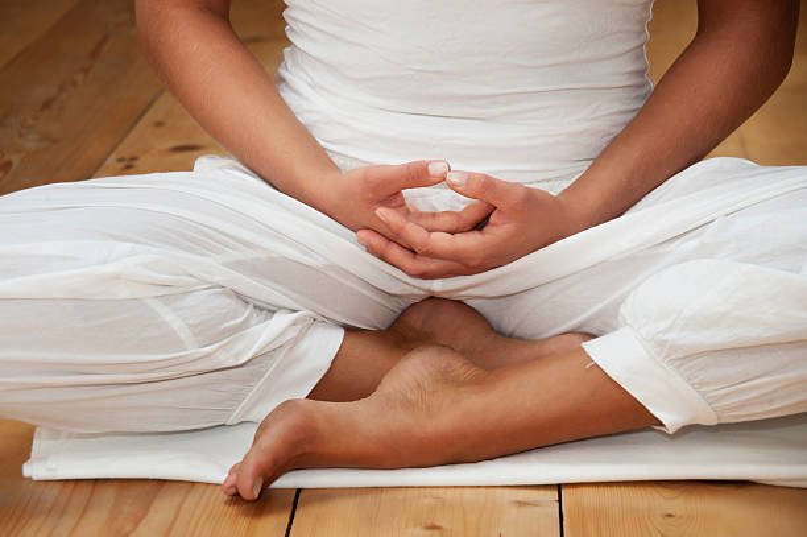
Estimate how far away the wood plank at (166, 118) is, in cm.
245.7
